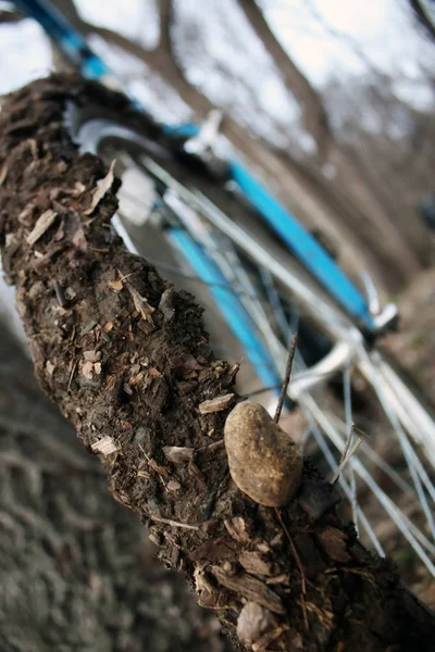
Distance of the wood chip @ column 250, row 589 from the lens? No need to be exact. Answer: 22 cm.
